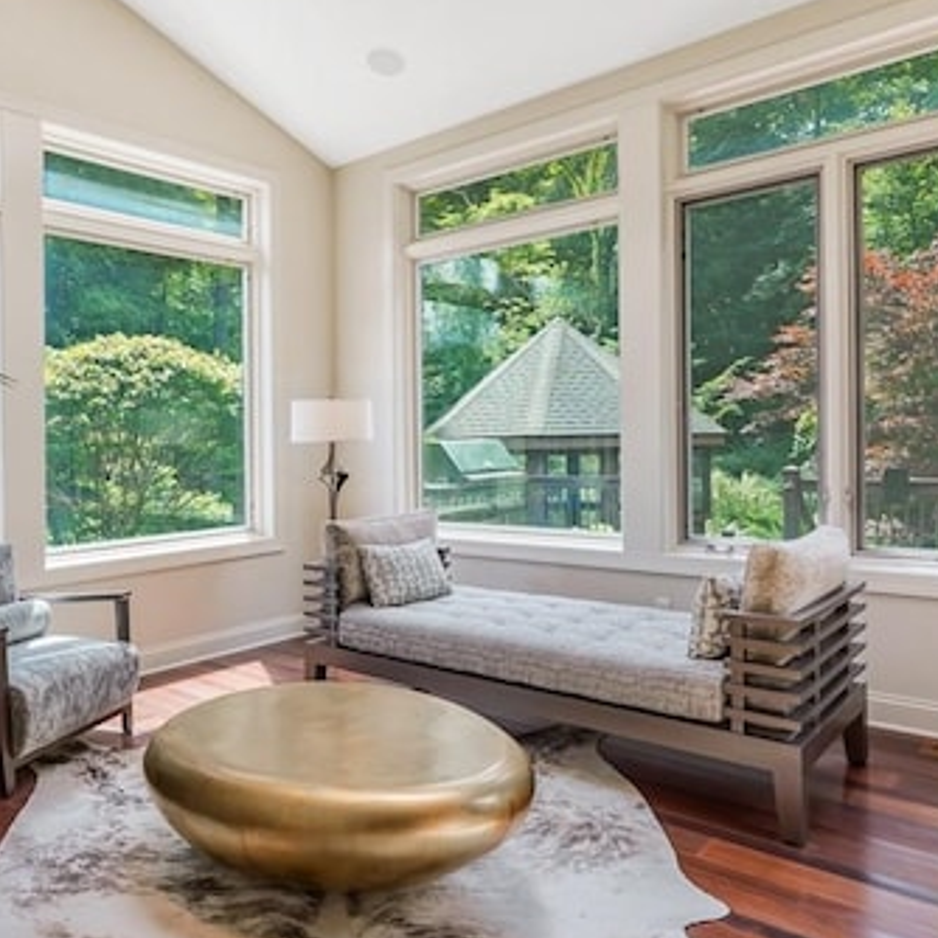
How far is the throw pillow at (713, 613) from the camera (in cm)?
292.8
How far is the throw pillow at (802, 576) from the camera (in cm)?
271.3
